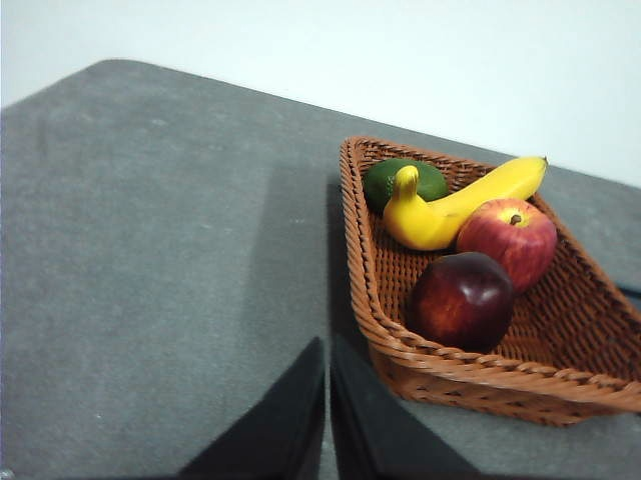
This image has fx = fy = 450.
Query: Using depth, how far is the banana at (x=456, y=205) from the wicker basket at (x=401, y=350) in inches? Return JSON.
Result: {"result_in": 8.0}
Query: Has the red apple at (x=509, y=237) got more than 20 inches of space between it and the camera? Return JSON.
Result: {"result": false}
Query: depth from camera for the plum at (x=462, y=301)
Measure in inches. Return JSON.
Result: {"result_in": 10.5}
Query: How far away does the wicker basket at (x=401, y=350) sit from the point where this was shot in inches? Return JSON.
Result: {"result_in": 8.5}
